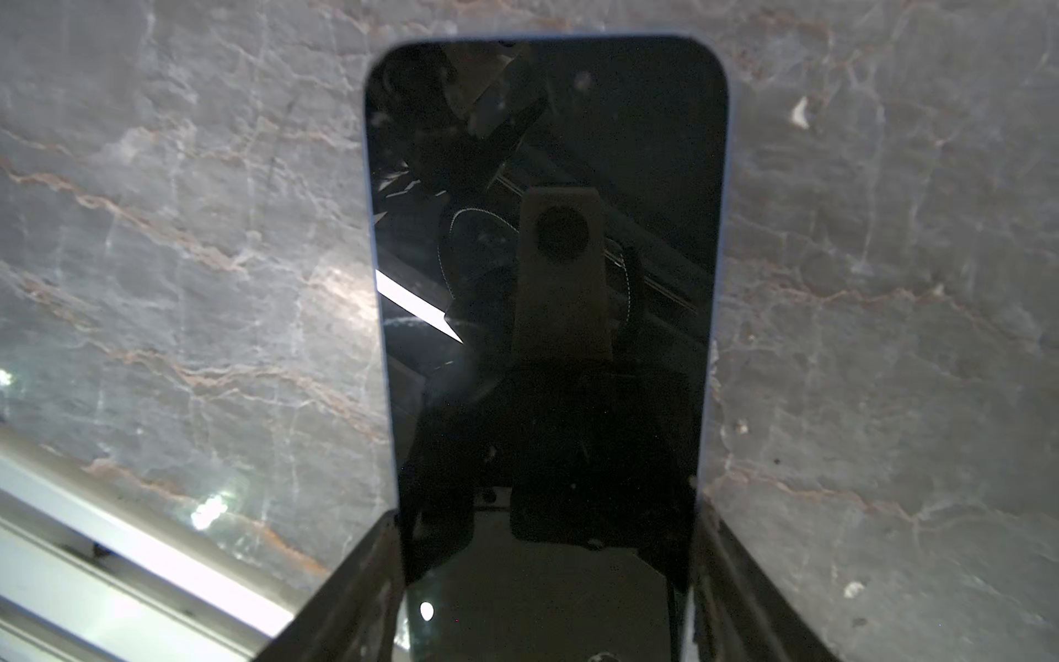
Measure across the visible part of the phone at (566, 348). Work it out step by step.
Real size ≈ 7.6 cm
Edges: (385, 348), (709, 348)
Size in the image = 709 − 385 = 324 px
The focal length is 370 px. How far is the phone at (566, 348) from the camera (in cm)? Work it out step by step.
Depth = focal length × real size / size in the image = 370 × 7.6 / 324 = 8.7 cm
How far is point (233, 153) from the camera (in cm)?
8.3
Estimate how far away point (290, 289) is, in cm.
8.8
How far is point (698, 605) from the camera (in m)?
0.087
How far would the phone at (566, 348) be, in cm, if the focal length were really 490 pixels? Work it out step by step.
Depth = focal length × real size / size in the image = 490 × 7.6 / 324 = 11.5 cm
